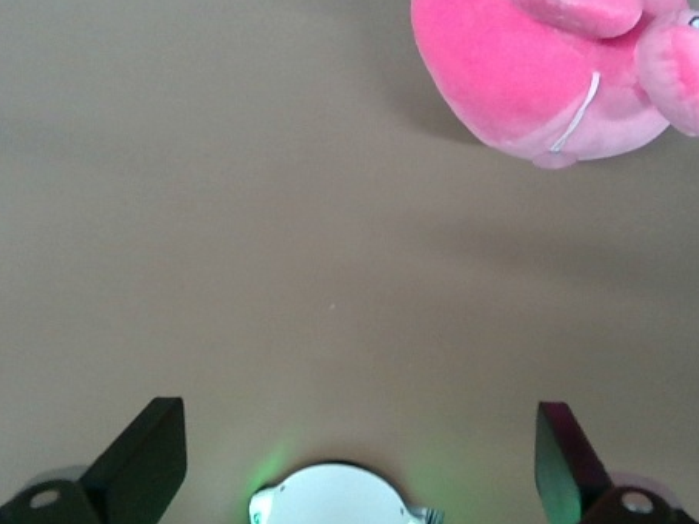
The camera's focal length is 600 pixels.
**Please report the up or down distance, in the wrist camera image, between the gripper's pointing line and the pink toy near 564,43. No need to be exact.**
up: 136 mm

**How much lateral travel brings the tool tip in line with the pink toy near 564,43? No need to be exact.**
right: 94 mm

